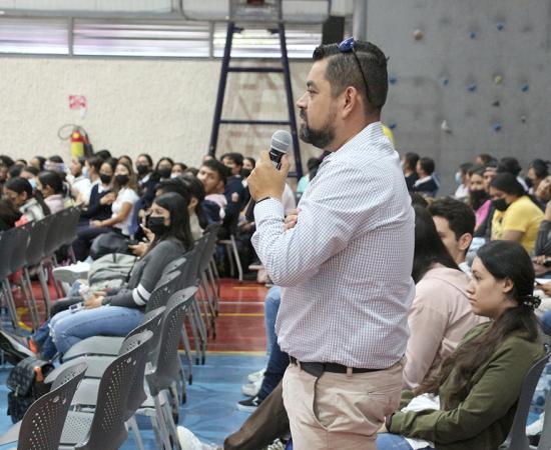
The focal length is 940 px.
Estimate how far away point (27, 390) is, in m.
4.055
